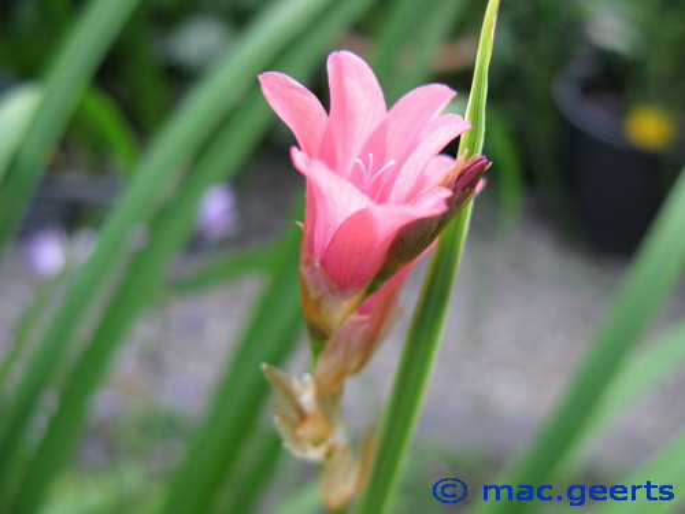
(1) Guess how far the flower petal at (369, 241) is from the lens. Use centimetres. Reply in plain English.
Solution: 21.8 cm.
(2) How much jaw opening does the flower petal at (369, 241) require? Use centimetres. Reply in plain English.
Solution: My estimate is 0.9 cm.
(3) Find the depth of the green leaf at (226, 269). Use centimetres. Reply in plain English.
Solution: About 40.2 cm.
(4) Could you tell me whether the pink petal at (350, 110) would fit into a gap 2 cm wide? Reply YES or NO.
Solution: YES
